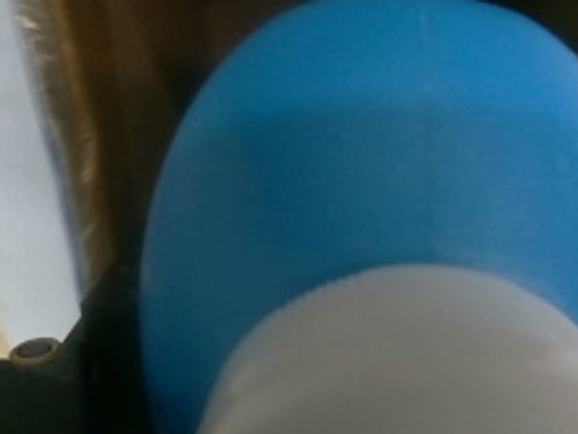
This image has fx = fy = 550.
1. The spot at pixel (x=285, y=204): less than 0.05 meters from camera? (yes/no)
No
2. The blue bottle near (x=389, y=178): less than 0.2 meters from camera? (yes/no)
Yes
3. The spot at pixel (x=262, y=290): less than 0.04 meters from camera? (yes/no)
No
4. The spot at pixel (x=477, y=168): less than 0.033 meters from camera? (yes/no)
No
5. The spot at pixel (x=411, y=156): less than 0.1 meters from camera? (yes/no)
Yes
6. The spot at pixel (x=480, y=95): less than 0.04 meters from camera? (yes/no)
No
